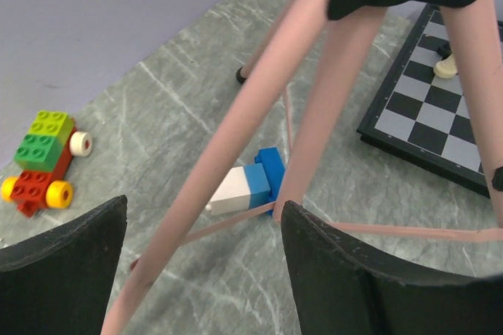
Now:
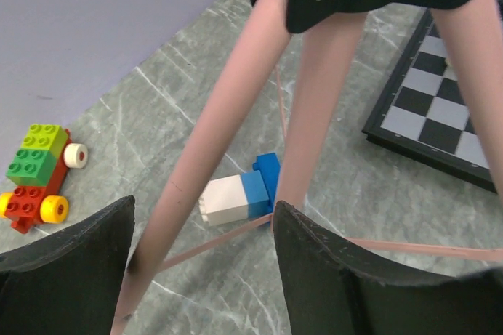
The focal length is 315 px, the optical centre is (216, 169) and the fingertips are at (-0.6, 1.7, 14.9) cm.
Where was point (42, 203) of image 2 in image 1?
[48, 187]
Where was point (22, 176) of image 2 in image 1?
[29, 160]
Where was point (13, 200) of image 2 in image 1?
[19, 184]
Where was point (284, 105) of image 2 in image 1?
[284, 104]
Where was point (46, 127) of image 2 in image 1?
[54, 114]
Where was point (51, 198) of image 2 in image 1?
[58, 183]
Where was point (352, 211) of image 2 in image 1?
[346, 205]
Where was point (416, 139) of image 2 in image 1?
[407, 140]
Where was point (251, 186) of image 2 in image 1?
[253, 177]
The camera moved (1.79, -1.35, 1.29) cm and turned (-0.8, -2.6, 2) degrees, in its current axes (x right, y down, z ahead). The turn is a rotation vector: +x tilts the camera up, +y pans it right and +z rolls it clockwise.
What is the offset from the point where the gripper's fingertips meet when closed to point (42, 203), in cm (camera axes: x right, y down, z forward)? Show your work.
Match in image 1: (48, 187)
Lens distortion: small
With the camera's turn undone = (48, 187) rotated by (0.8, 2.6, -2) degrees = (67, 188)
Disparity in x = 67 - 42 = 25 px
Pixels from centre = 67 - 216 = -149 px
Depth = (focal length · move right - pixels from centre · move ahead) / disparity = (315 · 1.79 - (-149) · 1.29) / 25 = (563.85 - (-192.21)) / 25 = 756.06 / 25 = 30.2 cm
Right of the camera = (x - centre x) · depth / focal length = (42 - 216) · 30.2 / 315 = -16.7 cm
Down from the camera = (y - centre y) · depth / focal length = (203 - 169) · 30.2 / 315 = 3.3 cm
Offset = (right, down, depth) - fingertips = (-16.7, 3.3, 30.2) - (-0.6, 1.7, 14.9) = (-16.1, 1.6, 15.3) cm
Between the fingers? no
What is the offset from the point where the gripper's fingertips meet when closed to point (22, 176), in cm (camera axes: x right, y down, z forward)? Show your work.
Match in image 1: (29, 160)
Lens distortion: small
With the camera's turn undone = (29, 160) rotated by (0.8, 2.6, -2) degrees = (48, 162)
Disparity in x = 48 - 22 = 26 px
Pixels from centre = 48 - 216 = -168 px
Depth = (focal length · move right - pixels from centre · move ahead) / disparity = (315 · 1.79 - (-168) · 1.29) / 26 = (563.85 - (-216.72)) / 26 = 780.57 / 26 = 30.0 cm
Right of the camera ≈ -18.7 cm
Down from the camera ≈ 0.7 cm
Offset = (right, down, depth) - fingertips = (-18.7, 0.7, 30.0) - (-0.6, 1.7, 14.9) = (-18.1, -1.0, 15.1) cm
Between the fingers? no
